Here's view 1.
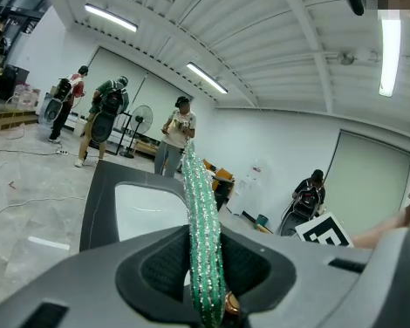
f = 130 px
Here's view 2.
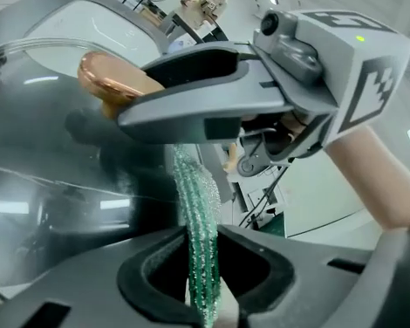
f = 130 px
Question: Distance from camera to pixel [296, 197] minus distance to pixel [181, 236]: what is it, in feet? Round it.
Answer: 7 ft

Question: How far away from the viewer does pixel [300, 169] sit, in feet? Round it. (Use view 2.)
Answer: 7 ft

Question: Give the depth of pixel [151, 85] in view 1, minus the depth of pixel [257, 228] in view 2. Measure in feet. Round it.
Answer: 4 ft

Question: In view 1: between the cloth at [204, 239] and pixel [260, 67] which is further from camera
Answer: pixel [260, 67]

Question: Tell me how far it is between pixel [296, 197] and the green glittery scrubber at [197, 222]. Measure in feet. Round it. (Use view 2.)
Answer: 9 ft

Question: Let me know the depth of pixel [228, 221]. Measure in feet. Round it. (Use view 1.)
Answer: 8 ft

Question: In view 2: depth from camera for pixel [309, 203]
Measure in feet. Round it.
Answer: 7 ft

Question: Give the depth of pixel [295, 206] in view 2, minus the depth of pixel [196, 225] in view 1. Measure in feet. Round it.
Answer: 7 ft

